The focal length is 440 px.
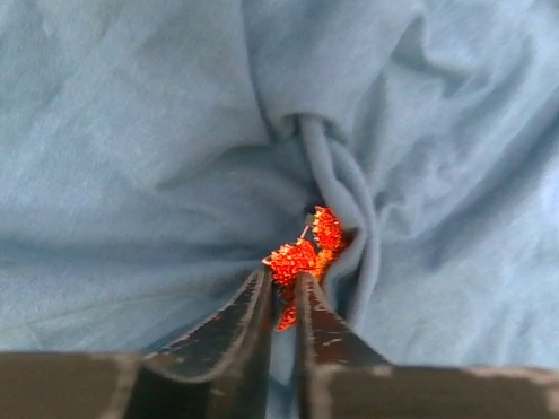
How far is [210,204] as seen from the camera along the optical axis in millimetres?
147

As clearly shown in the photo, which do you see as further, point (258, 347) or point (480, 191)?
point (480, 191)

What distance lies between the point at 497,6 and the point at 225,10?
101 mm

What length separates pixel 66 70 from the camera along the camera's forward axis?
131 mm

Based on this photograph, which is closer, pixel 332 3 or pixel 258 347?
pixel 258 347

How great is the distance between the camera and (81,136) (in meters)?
0.133

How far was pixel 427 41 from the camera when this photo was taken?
0.154 m

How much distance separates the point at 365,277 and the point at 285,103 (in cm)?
6.7

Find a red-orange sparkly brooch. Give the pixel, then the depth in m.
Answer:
[306, 250], 0.147 m

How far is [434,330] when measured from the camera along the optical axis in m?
0.180

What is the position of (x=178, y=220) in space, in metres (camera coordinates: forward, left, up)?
(0.146, 0.033, -0.004)

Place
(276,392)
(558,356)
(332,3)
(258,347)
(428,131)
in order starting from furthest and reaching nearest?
(558,356), (428,131), (332,3), (258,347), (276,392)

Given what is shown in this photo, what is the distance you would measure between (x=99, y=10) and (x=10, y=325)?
100 mm

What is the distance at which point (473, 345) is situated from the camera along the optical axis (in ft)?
0.597

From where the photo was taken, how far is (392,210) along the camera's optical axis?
168 mm

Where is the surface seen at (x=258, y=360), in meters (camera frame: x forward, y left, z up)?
(0.075, 0.004, -0.026)

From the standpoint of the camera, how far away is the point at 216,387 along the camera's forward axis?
42 mm
